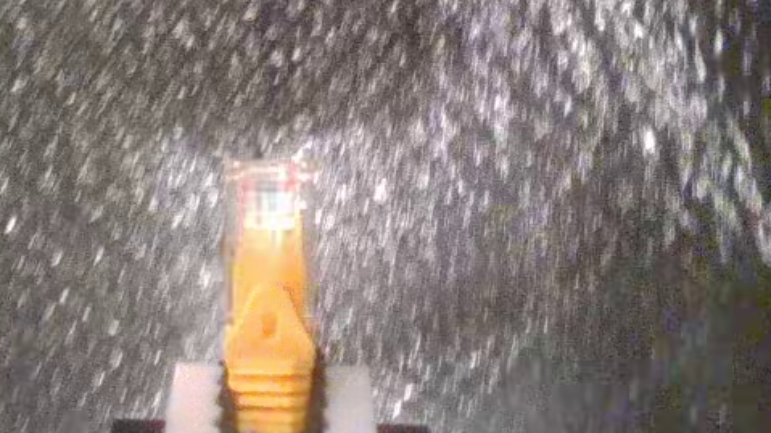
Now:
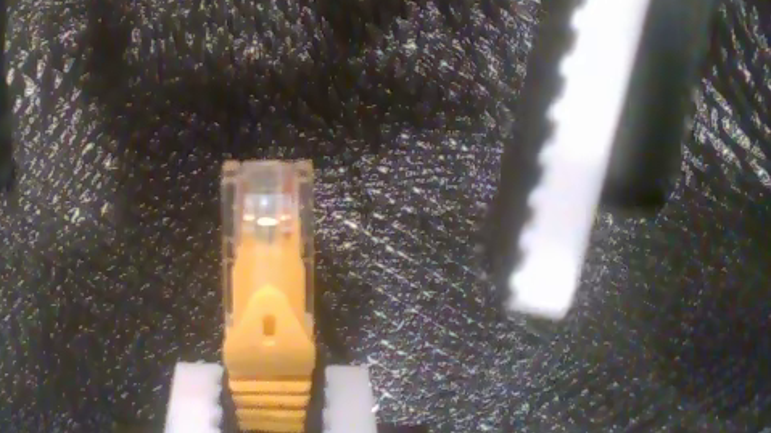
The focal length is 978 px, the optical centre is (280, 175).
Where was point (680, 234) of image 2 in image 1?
[634, 311]
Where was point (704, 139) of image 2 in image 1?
[702, 195]
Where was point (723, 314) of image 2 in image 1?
[660, 414]
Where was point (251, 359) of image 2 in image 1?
moved
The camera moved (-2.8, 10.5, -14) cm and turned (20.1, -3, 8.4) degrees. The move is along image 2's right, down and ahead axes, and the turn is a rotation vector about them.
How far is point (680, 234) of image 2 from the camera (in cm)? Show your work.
Match in image 1: (634, 311)
Lens distortion: small
With the camera's turn undone = (634, 311) rotated by (-20.1, 3, -8.4) degrees = (783, 633)
Disparity in y = 633 - 234 = 399 px
Pixels from centre = 633 - 175 = 458 px
Depth = (focal length * move down - pixels from centre * move ahead) / disparity = (978 * 10.5 - 458 * (-14)) / 399 = (10269 - (-6412)) / 399 = 16681 / 399 = 41.8 cm
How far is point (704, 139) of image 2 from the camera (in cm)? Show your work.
Match in image 1: (702, 195)
Lens distortion: small
With the camera's turn undone = (702, 195) rotated by (-20.1, 3, -8.4) degrees = (818, 485)
Disparity in y = 485 - 139 = 346 px
Pixels from centre = 485 - 175 = 310 px
Depth = (focal length * move down - pixels from centre * move ahead) / disparity = (978 * 10.5 - 310 * (-14)) / 346 = (10269 - (-4340)) / 346 = 14609 / 346 = 42.2 cm
